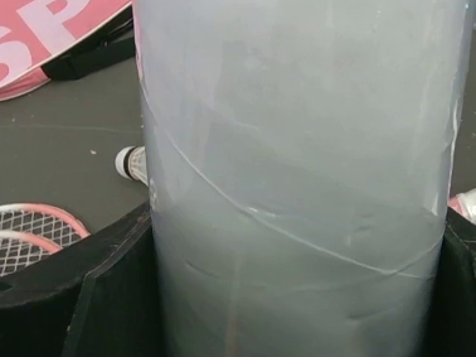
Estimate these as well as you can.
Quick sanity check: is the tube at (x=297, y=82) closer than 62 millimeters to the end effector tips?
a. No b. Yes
a
